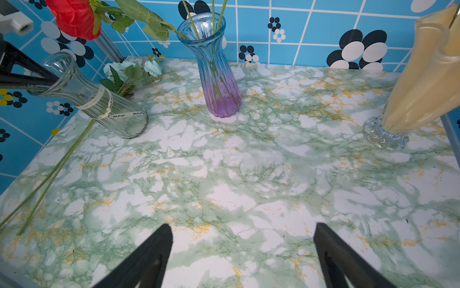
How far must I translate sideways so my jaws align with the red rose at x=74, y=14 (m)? Close to 0.26 m to the left.
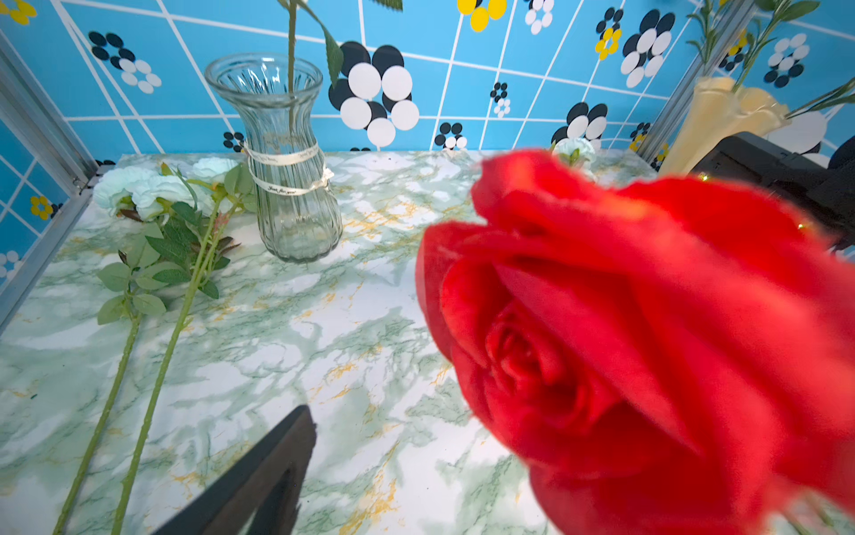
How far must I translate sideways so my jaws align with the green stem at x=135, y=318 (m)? Close to 0.33 m to the left.
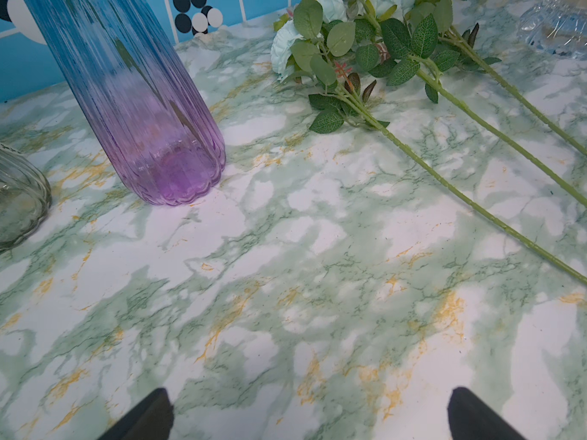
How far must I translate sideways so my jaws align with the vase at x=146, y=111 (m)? Close to 0.13 m to the left.
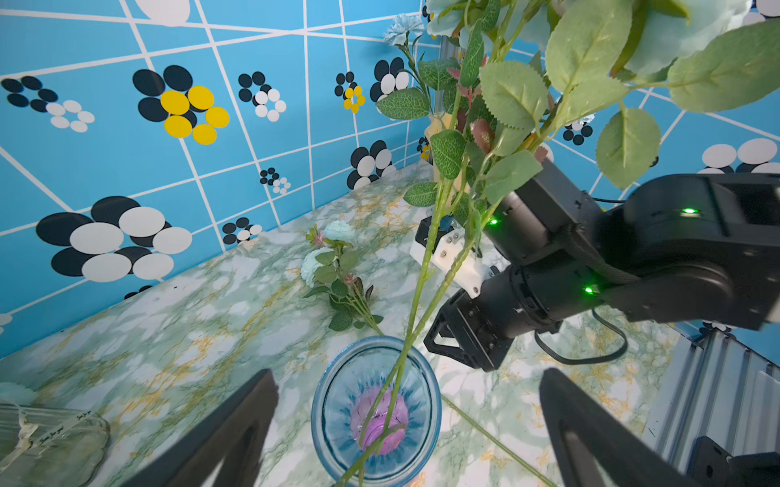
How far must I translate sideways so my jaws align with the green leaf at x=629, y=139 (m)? Close to 0.13 m to the right.
